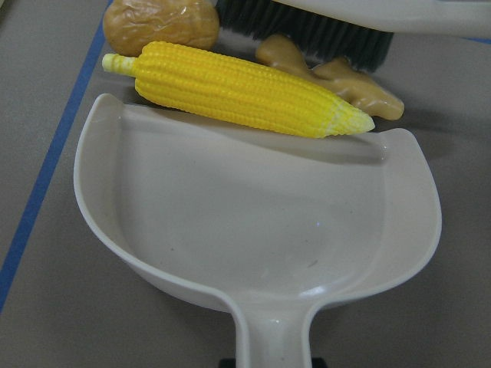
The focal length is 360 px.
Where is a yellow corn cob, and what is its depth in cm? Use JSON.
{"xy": [207, 83], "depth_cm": 25.1}
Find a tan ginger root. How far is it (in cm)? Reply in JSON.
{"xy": [277, 51], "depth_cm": 26.6}
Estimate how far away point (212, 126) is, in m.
0.275
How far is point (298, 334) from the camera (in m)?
0.148
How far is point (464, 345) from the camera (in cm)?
24.9
